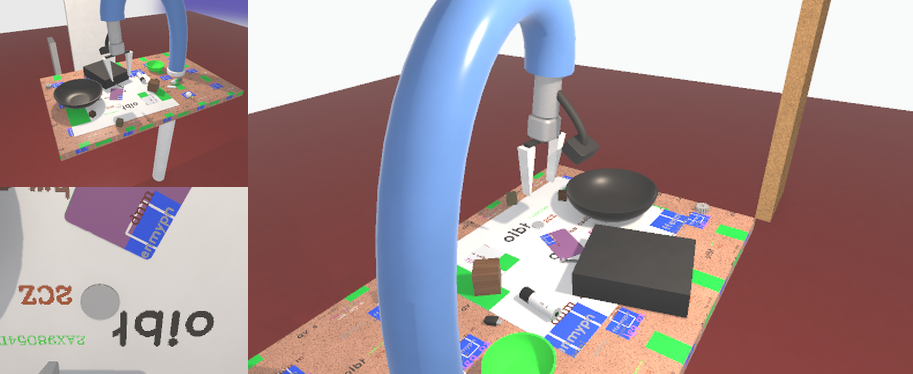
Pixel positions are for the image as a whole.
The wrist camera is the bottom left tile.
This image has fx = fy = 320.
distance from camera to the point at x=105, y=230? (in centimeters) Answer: ~18.5 cm.
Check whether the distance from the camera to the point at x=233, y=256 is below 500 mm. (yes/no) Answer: Yes.
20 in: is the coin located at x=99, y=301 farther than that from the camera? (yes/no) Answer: No.
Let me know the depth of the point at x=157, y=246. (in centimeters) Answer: ~19.0 cm.
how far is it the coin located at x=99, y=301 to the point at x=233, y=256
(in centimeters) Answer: ~8.5 cm.
